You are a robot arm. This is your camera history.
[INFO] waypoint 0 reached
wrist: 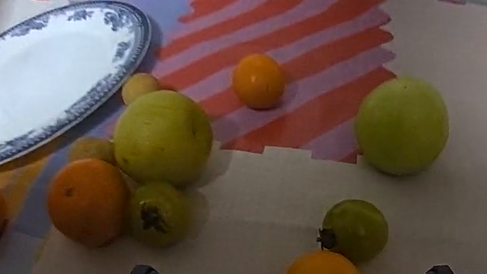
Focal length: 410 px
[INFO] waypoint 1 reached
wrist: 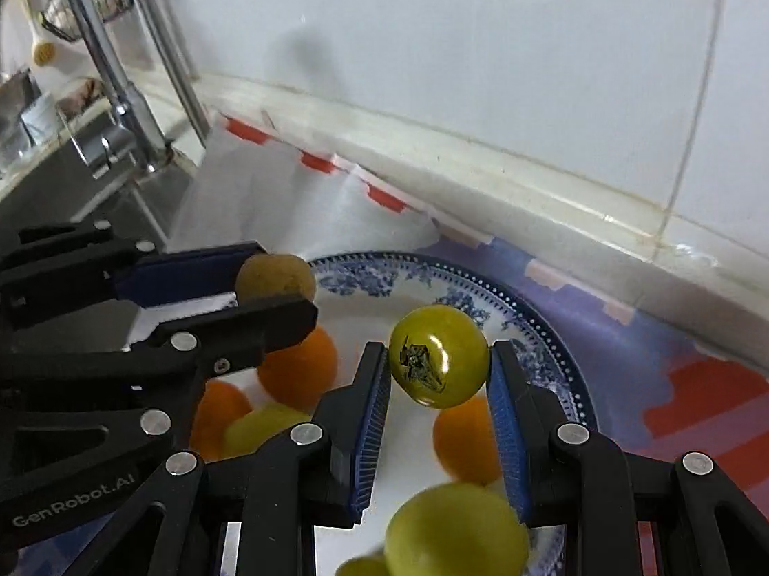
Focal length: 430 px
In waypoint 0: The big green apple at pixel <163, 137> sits 176 mm from the camera.
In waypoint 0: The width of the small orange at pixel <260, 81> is 34 mm.
